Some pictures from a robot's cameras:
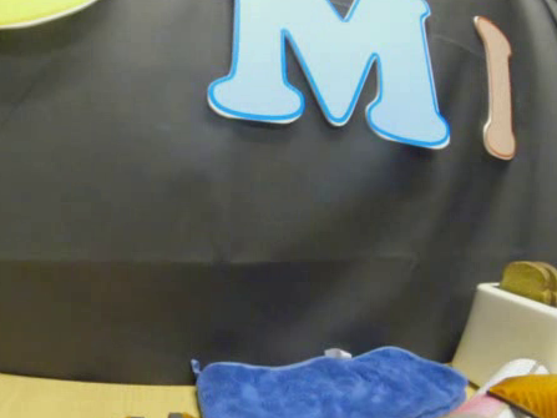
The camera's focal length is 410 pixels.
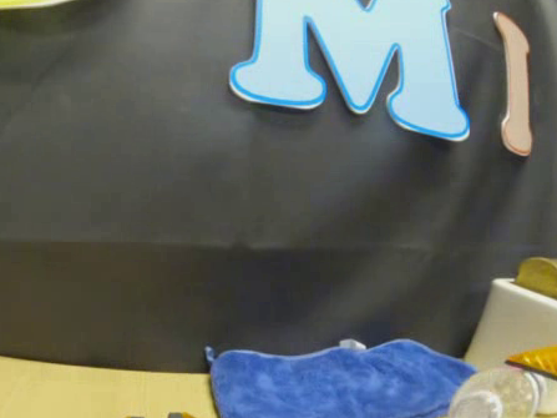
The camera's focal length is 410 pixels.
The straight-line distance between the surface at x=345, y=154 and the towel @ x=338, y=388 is 32.6 cm.
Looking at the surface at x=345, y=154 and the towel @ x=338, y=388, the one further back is the surface at x=345, y=154.
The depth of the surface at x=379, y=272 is 55.2 cm.
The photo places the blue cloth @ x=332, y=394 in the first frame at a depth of 44.5 cm.
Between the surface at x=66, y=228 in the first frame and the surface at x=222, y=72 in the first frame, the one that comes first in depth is the surface at x=66, y=228 in the first frame.
